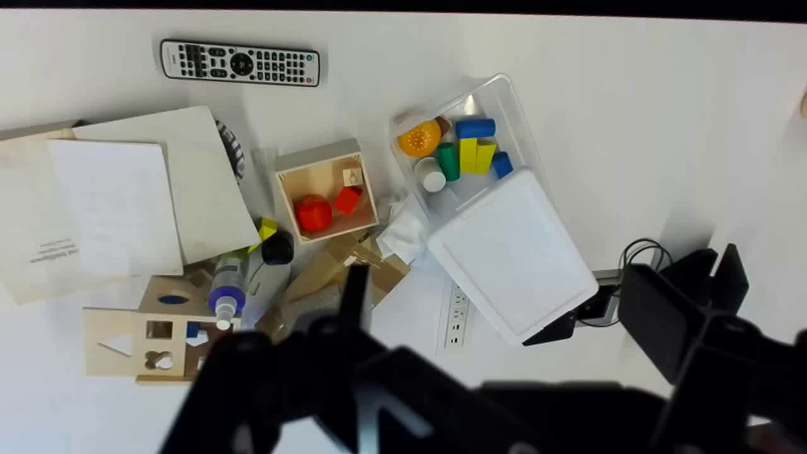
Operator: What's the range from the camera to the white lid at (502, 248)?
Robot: 728 mm
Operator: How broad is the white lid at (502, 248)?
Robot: 186 mm
